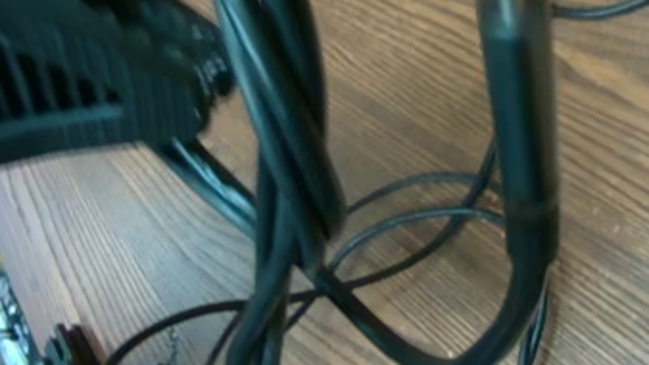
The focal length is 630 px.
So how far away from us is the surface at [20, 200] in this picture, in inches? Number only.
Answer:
28.8
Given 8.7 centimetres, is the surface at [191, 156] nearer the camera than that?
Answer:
no
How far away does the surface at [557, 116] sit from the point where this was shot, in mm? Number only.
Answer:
292
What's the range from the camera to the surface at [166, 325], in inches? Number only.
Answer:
18.9
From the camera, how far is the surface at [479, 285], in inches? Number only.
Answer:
11.9
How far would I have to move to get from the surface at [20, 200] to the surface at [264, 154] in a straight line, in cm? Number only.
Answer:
71.5
